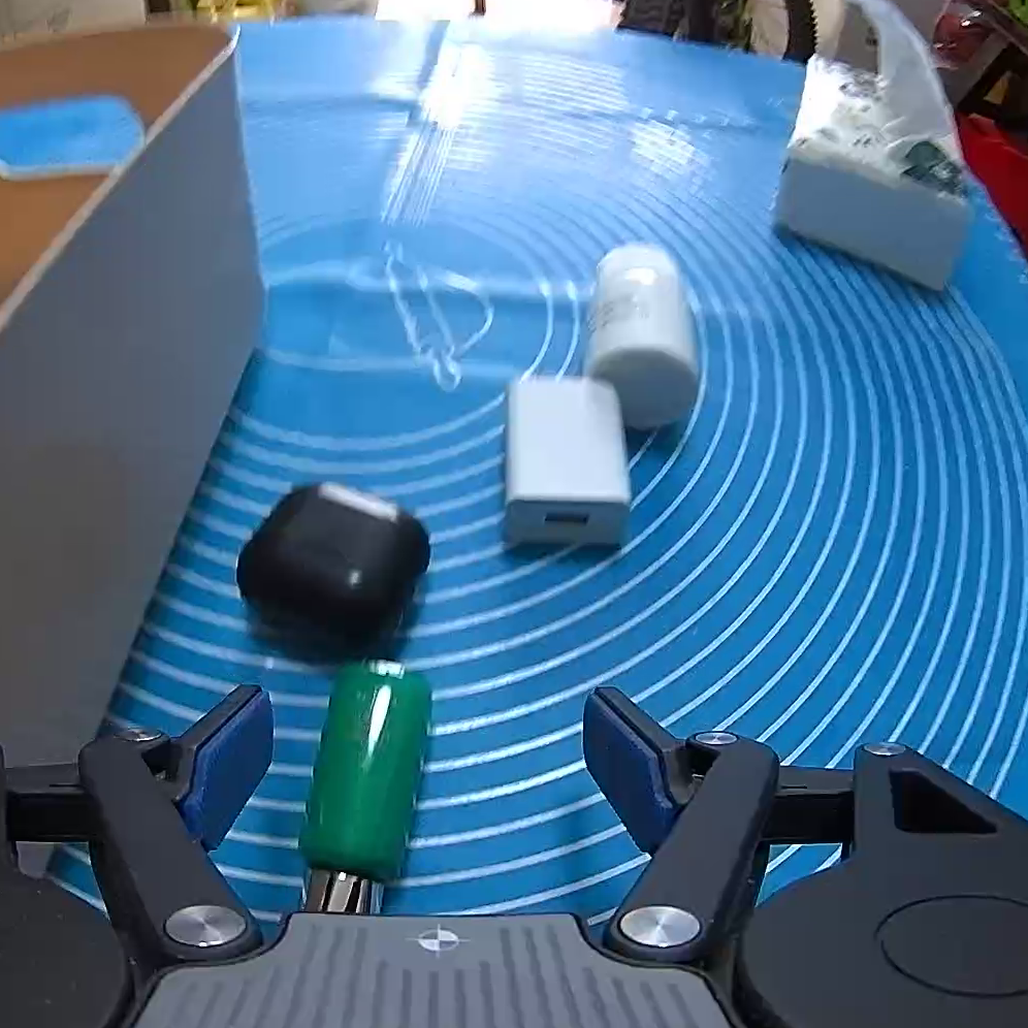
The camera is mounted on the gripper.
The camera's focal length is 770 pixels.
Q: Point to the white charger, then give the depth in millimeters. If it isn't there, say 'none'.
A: column 567, row 468, 224 mm
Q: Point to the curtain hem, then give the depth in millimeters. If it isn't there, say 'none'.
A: none
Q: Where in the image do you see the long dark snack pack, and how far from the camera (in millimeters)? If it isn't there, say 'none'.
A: none
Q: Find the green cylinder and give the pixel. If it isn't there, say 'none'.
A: column 367, row 772
